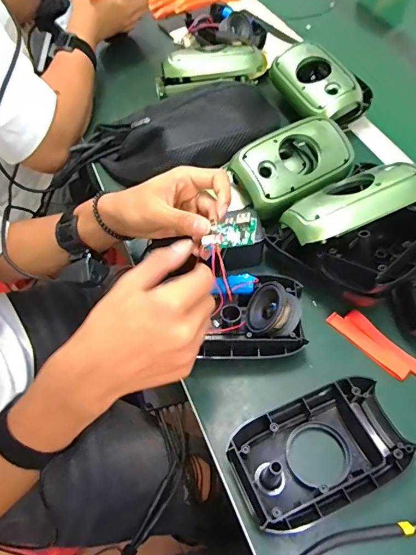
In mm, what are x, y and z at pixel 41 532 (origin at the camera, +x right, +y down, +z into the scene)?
(-214, 327, 491)

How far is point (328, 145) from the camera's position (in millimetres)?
512

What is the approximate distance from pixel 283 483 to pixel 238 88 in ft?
1.767

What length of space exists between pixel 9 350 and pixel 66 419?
339 mm

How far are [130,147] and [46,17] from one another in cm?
44.5

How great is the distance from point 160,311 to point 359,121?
0.535 metres

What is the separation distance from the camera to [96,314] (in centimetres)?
31.8

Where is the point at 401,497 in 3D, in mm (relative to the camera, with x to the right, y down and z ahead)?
(173, 196, 341)

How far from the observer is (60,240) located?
50.1 centimetres

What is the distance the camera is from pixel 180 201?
1.423 feet

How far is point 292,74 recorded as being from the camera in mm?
642

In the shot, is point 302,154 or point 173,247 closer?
point 173,247

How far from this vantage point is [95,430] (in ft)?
1.890

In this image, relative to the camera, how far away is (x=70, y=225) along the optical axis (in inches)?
19.41

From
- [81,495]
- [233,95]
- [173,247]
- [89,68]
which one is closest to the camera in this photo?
[173,247]

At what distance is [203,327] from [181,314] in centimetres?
4.2

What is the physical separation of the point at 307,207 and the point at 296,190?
60 mm

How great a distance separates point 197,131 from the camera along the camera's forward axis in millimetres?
574

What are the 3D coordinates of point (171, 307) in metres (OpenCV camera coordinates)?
(-0.026, 0.022, 0.289)

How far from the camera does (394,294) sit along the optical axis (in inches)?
17.57

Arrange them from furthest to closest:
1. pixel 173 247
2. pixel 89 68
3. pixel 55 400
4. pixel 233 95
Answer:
1. pixel 89 68
2. pixel 233 95
3. pixel 173 247
4. pixel 55 400

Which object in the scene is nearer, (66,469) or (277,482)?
(277,482)

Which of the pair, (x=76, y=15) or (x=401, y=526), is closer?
(x=401, y=526)
